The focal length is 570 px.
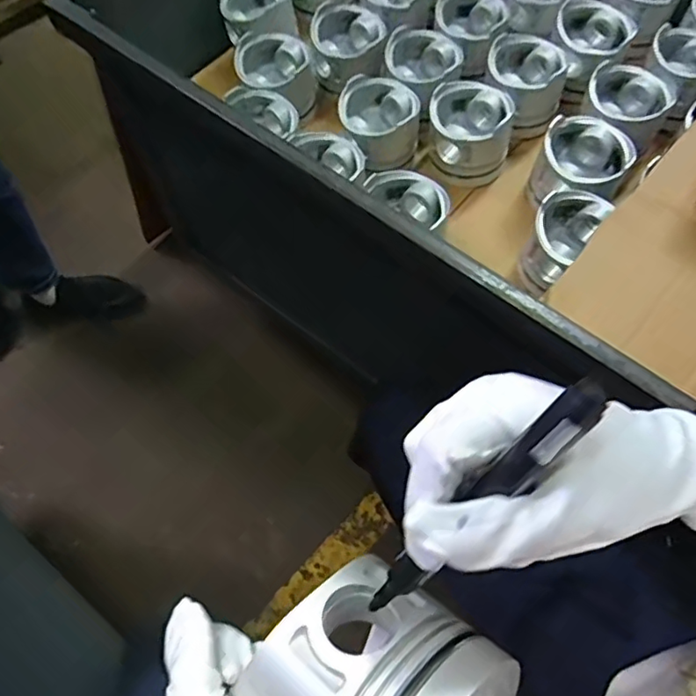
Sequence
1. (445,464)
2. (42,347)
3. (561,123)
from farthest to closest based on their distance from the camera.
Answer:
(42,347)
(561,123)
(445,464)

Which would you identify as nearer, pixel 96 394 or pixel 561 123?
pixel 561 123

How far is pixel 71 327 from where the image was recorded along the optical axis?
4.329 feet

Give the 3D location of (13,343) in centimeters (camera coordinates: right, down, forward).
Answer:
(-75.2, -1.1, 129.0)

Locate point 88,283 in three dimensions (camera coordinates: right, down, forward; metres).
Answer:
(-0.582, -0.145, 1.286)

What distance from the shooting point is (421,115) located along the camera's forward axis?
2.501 ft

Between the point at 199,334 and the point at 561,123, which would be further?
the point at 199,334

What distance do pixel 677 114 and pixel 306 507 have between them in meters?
0.852

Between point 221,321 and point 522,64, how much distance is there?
33.57 inches

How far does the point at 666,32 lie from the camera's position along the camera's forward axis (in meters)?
0.771

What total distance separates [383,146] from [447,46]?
17.6 centimetres

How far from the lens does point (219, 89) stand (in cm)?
82.6

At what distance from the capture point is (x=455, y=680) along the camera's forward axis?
0.248 metres

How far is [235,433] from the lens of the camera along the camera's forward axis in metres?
1.471

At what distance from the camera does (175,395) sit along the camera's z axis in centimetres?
143.2

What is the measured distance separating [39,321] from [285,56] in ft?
2.772

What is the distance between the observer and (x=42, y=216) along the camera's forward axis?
166.3 centimetres

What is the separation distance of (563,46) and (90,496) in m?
1.345

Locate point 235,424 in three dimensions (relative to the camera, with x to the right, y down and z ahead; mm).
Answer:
(-289, 194, 1466)

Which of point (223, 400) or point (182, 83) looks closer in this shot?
point (182, 83)

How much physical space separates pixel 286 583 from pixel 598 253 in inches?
30.27

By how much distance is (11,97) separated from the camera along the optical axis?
1.588m

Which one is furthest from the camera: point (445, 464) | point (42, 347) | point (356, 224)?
point (42, 347)
